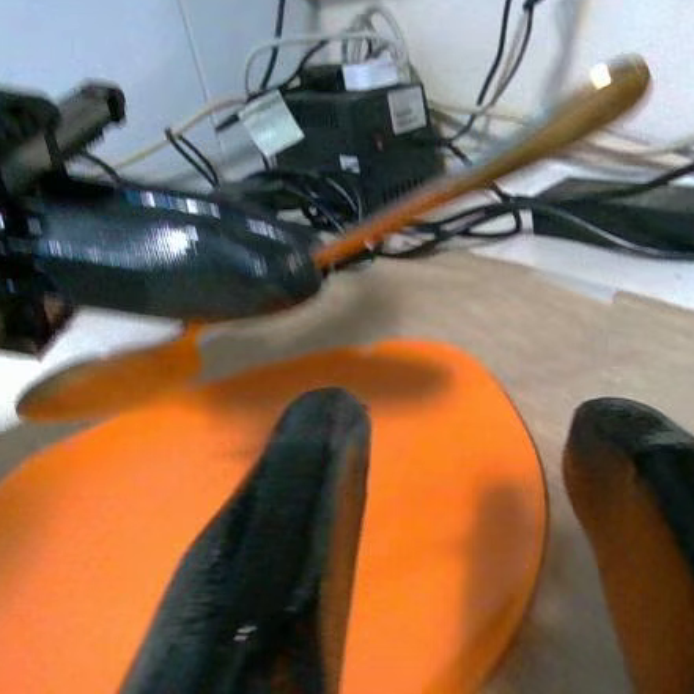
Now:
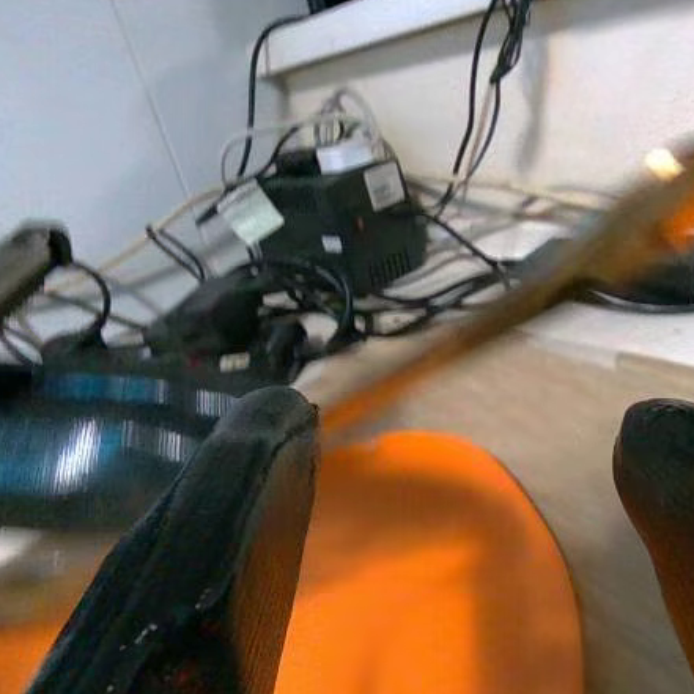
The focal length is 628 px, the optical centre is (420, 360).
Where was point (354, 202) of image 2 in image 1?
[376, 123]
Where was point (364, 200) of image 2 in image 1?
[385, 122]
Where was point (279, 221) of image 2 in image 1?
[298, 135]
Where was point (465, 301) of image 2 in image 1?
[473, 229]
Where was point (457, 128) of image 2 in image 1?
[485, 57]
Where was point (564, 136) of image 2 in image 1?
[591, 73]
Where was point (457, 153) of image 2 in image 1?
[482, 83]
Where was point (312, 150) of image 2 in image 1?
[338, 66]
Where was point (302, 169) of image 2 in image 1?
[327, 84]
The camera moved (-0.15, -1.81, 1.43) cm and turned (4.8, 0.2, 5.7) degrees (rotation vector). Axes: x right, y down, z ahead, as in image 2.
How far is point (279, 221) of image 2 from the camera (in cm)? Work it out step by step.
Same point in image 1: (298, 135)
Lens distortion: small
Corrected for the turn = (298, 135) rotated by (-4.8, -0.2, -5.7) degrees = (280, 205)
Disparity in y = 205 - 221 = -16 px
Pixels from centre = 205 - 360 = -155 px
Depth = (focal length * move down - pixels from centre * move ahead) / disparity = (628 * (-1.81) - (-155) * 1.43) / (-16) = (-1136.68 - (-221.65)) / (-16) = -915.03 / (-16) = 57.2 cm
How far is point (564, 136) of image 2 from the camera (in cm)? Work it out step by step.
Same point in image 1: (591, 73)
Lens distortion: small
Corrected for the turn = (591, 73) rotated by (-4.8, -0.2, -5.7) degrees = (557, 120)
Disparity in y = 120 - 136 = -16 px
Pixels from centre = 120 - 360 = -240 px
Depth = (focal length * move down - pixels from centre * move ahead) / disparity = (628 * (-1.81) - (-240) * 1.43) / (-16) = (-1136.68 - (-343.2)) / (-16) = -793.48 / (-16) = 49.6 cm
